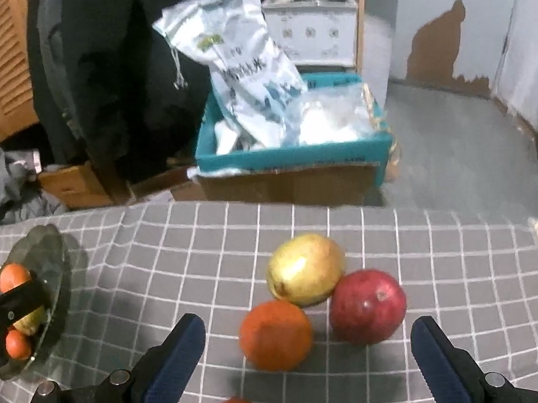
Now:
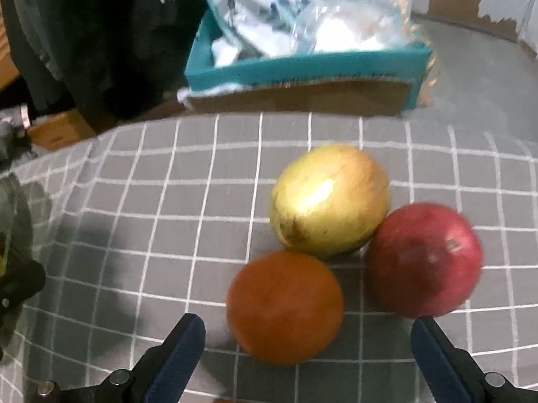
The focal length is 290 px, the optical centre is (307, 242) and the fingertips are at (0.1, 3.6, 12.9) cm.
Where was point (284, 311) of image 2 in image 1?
[275, 338]
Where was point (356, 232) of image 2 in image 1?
[320, 289]
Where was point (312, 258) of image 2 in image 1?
[294, 306]
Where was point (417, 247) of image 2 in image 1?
[357, 298]
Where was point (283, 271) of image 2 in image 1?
[275, 312]
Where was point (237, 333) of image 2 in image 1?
[247, 351]
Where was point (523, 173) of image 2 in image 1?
[453, 239]
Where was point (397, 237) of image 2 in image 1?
[345, 292]
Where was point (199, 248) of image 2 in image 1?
[216, 299]
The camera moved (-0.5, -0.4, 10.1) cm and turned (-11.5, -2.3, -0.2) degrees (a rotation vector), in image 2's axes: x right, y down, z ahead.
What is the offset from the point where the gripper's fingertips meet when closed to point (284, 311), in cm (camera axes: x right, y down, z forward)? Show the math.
Same point in image 1: (275, 338)
Lens distortion: too large to triangulate
Estimated depth ≈ 13.6 cm
Right of the camera = (x − centre x) × depth ÷ focal length = (284 − 307) × 13.6 ÷ 290 = -1.1 cm
Down from the camera = (y − centre y) × depth ÷ focal length = (311 − 242) × 13.6 ÷ 290 = 3.2 cm
Offset = (right, down, depth) − fingertips = (-1.1, 3.2, 13.6) − (0.1, 3.6, 12.9) = (-1.2, -0.4, 0.7) cm
Would closing now pinch that exact spot? maybe
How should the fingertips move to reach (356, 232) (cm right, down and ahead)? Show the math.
Same point in image 1: (320, 289)
Lens distortion: small
Without the rotation = (320, 289) rotated by (11.5, 2.3, 0.2) degrees = (331, 230)
Disparity in x = 331 − 356 = -25 px
Pixels from centre = 331 − 307 = 24 px
Depth = (focal length × move right − pixels from centre × move ahead) ÷ disparity = (290 × (-0.5) − 24 × 10.1) ÷ (-25) = (-145 − 242.4) ÷ (-25) = -387.4 ÷ (-25) = 15.5 cm
Right of the camera = (x − centre x) × depth ÷ focal length = (356 − 307) × 15.5 ÷ 290 = 2.6 cm
Down from the camera = (y − centre y) × depth ÷ focal length = (232 − 242) × 15.5 ÷ 290 = -0.5 cm
Offset = (right, down, depth) − fingertips = (2.6, -0.5, 15.5) − (0.1, 3.6, 12.9) = (2.5, -4.1, 2.6) cm
Would closing now pinch that exact spot? no
